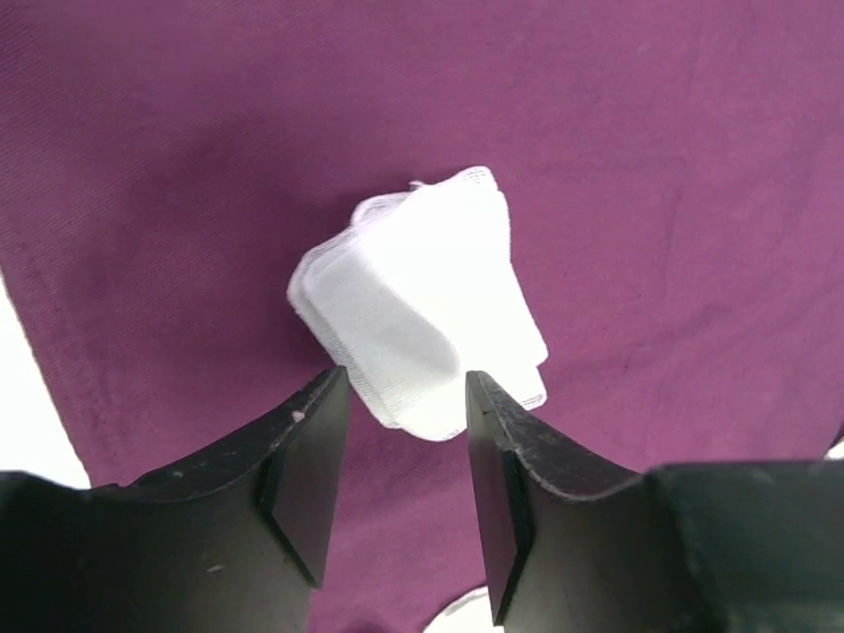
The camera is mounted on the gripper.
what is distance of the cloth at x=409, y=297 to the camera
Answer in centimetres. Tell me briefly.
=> The camera is separated from the cloth at x=409, y=297 by 14.8 centimetres.
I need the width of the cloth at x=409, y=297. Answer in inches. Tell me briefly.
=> From the image, the width of the cloth at x=409, y=297 is estimated at 2.4 inches.
